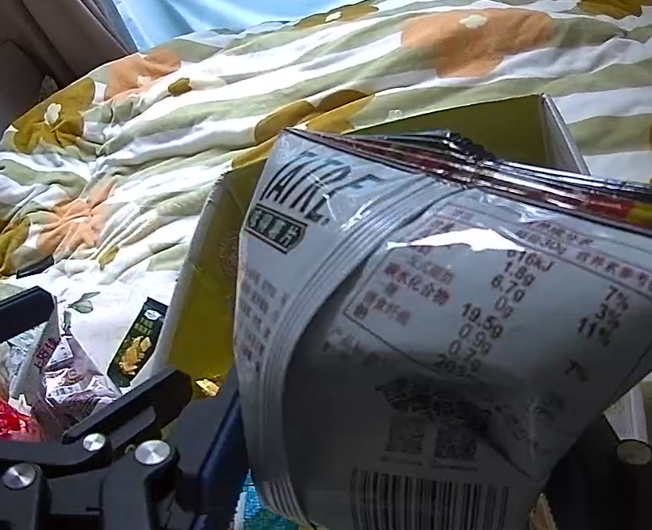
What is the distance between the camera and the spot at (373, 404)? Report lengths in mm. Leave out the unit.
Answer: 74
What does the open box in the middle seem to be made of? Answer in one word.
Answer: Cardboard
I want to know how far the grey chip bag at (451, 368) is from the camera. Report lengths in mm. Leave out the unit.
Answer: 65
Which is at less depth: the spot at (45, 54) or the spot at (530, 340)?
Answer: spot at (530, 340)
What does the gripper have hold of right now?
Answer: A shiny printed snack packet
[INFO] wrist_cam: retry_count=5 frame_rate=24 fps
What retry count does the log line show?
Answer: 5 retries
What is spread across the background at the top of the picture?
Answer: It is a striped, floral-patterned bed cover.
